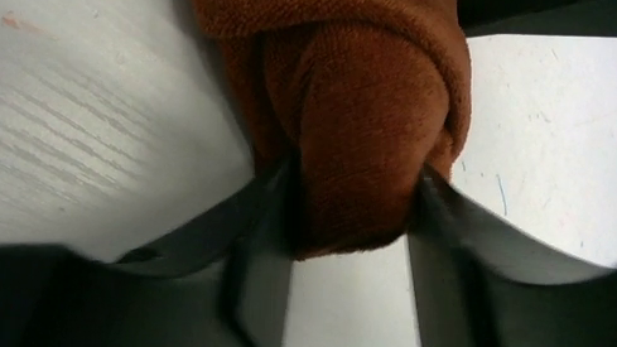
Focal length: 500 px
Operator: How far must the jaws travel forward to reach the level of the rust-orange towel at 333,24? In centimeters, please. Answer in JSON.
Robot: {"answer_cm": 1.2}
